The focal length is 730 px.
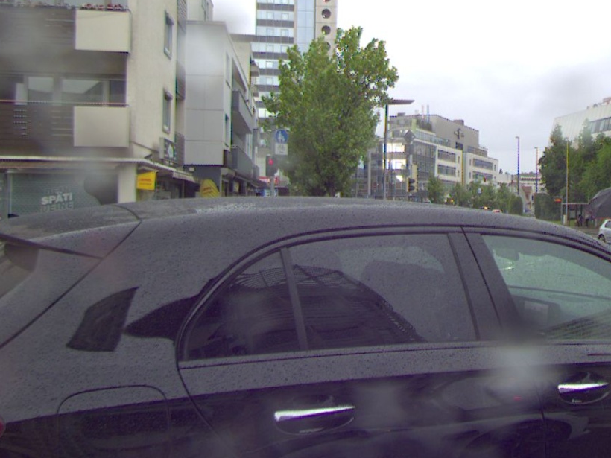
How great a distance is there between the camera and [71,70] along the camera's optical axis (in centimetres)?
2436

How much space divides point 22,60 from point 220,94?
10.1m

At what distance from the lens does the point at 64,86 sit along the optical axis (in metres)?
29.1

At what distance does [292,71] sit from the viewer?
3112cm

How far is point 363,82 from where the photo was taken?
3152 centimetres

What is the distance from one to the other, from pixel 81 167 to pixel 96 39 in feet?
12.1

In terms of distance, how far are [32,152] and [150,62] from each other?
5274 millimetres

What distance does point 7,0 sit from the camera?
2230 centimetres

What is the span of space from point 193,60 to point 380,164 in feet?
30.5

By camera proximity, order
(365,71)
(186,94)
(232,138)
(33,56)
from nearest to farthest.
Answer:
(33,56) → (365,71) → (186,94) → (232,138)

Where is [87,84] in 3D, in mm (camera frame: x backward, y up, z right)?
(-24703, 4546, -6987)

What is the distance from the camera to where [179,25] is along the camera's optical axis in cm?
3205

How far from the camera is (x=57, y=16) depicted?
73.3ft

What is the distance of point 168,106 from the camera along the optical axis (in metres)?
29.3

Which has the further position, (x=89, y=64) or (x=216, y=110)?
(x=216, y=110)

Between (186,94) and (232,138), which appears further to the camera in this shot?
(232,138)

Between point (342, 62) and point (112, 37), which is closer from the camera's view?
point (112, 37)

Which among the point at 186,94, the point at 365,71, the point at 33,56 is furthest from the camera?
the point at 186,94

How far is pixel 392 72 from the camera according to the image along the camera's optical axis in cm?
3180

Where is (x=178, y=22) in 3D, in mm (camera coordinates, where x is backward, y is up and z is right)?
(-31910, 8508, -5338)

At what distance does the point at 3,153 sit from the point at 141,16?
5827 millimetres

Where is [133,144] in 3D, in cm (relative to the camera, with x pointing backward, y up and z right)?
(-2339, 252, -523)

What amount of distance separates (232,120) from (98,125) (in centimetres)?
2144
